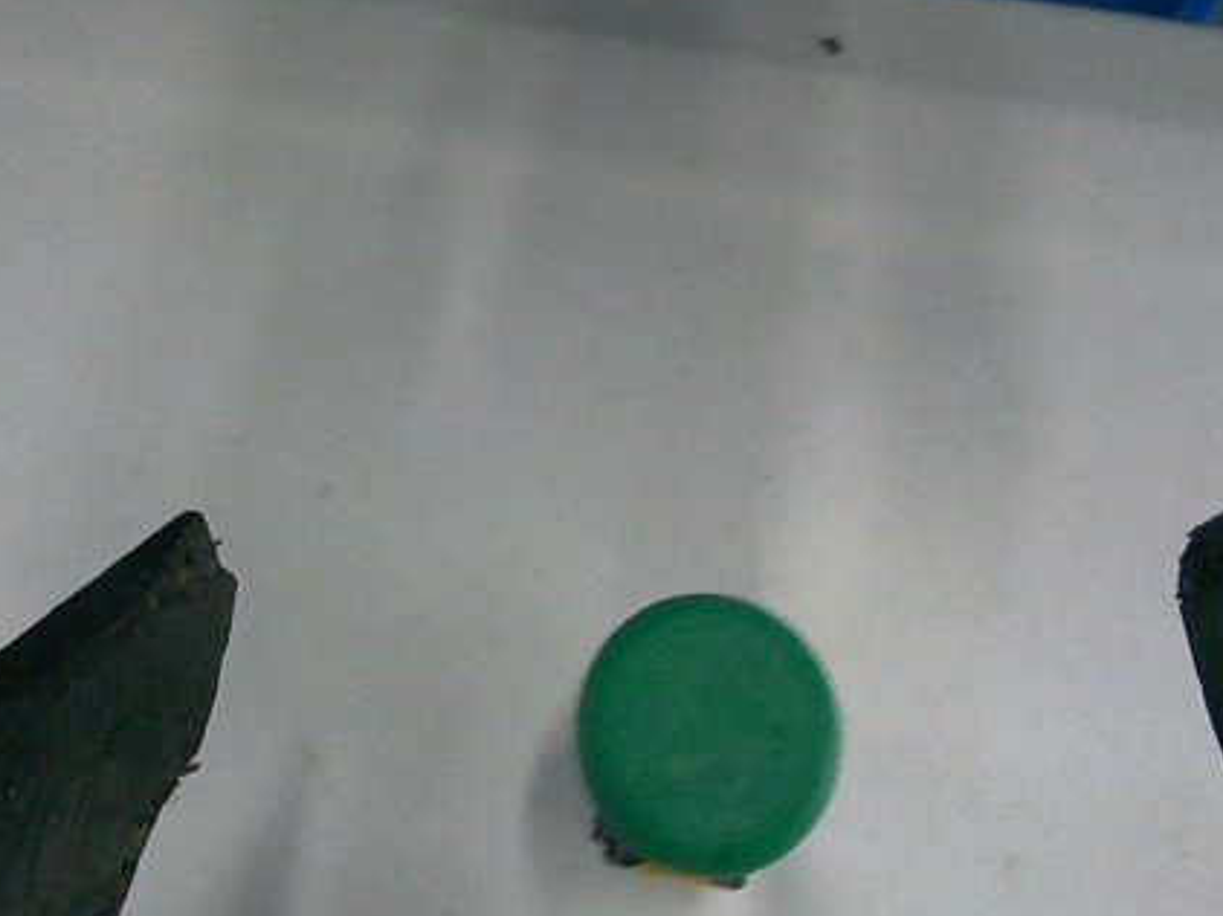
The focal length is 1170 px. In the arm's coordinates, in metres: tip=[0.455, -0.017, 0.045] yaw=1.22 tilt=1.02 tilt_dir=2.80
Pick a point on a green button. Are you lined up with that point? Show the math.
Green button: pixel (711, 734)
Where the gripper would land if lowered straight down: (676, 692)
Offset right in the picture ~ 0.005 m
Offset up in the picture ~ -0.006 m
Picture right, in the arm's axes = (cos(yaw), sin(yaw)) = (cos(1.22), sin(1.22)) = (0.344, 0.939)
Picture up, in the arm's axes = (-sin(yaw), cos(yaw)) = (-0.939, 0.344)
Move = offset right * picture right + offset up * picture up = 0.005 * (0.344, 0.939) + (-0.006) * (-0.939, 0.344) = (0.007, 0.003) m
New position = tip + move = (0.455, -0.017) + (0.007, 0.003) = (0.462, -0.014) m
Distance to move = sqrt(0.007**2 + 0.003**2) = 0.008 m
Lined up (within 0.02 m)? 0.008 < 0.02, so yes
